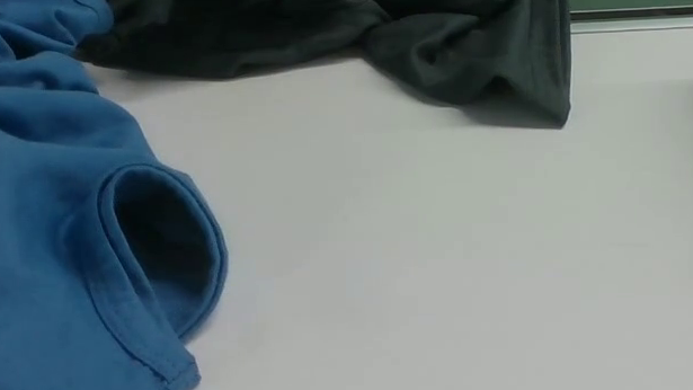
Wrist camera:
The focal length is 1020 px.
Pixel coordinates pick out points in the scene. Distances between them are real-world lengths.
**Question:** Could you work out the distance between the point at <517, 357> and the point at <613, 78>?
**Answer:** 20.3 centimetres

**Question:** Compute the norm of the vector from the point at <401, 103> to the point at <59, 221>.
**Answer:** 18.6 centimetres

**Question:** From where this photo was taken, how far away is the point at <401, 103>?
**Answer:** 48.5 centimetres

**Question:** What's the camera's distance to the point at <613, 78>?
**Answer:** 49.1 centimetres

**Question:** How far does the point at <95, 292> lie from the point of view of this shot?
**Answer:** 34.5 centimetres

**Question:** The point at <517, 357>: less than 15 centimetres from camera?
**Answer:** No

**Question:** Quick one: depth of the point at <237, 46>?
**Answer:** 51.4 centimetres

